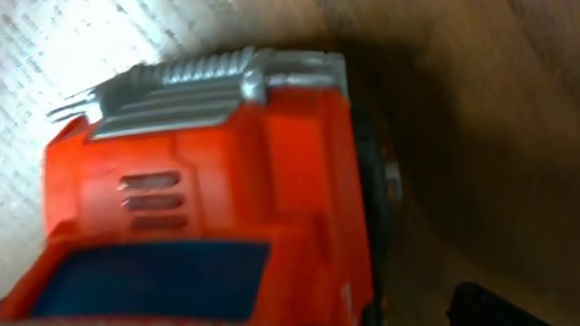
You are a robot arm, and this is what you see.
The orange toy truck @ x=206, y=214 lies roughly 0.05m from the fingertips.
